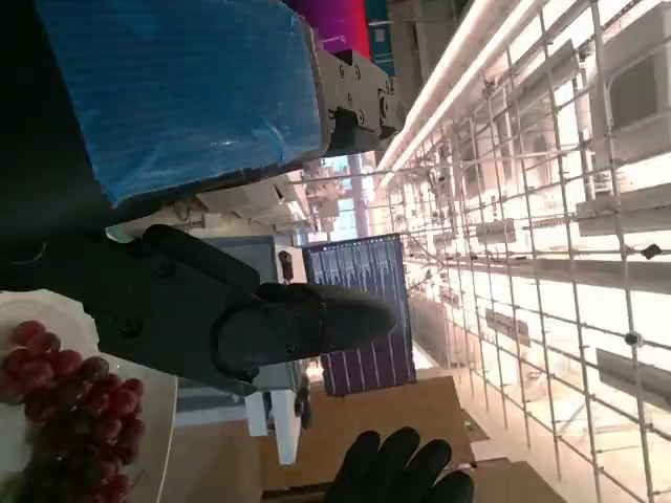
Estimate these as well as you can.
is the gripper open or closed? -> looks open
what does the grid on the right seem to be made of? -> metal wire, by the look of it
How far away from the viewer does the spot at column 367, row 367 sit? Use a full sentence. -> The spot at column 367, row 367 is at a depth of 1.54m.
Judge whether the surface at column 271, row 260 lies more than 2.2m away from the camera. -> no
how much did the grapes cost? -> can't tell from the photo
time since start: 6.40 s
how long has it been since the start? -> it's been 6.40 s since the start.
